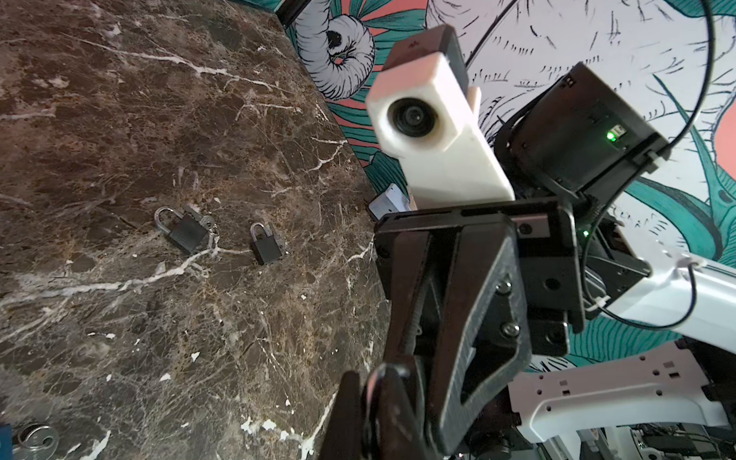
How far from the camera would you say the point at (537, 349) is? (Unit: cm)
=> The camera is 16.7 centimeters from the point at (537, 349).
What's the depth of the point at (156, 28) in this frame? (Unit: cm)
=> About 42.1 centimeters.
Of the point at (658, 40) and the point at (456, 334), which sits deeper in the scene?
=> Looks like the point at (658, 40).
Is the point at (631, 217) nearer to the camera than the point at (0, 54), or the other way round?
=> the point at (0, 54)
